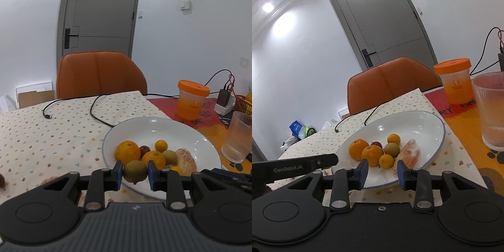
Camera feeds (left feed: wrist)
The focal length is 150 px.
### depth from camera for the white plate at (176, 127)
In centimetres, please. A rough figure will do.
30 cm

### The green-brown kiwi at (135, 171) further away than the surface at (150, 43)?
no

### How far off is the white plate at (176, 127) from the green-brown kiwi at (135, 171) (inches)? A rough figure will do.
8 in

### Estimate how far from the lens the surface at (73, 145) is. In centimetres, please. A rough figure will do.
27 cm

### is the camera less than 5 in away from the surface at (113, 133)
no

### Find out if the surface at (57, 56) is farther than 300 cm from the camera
no

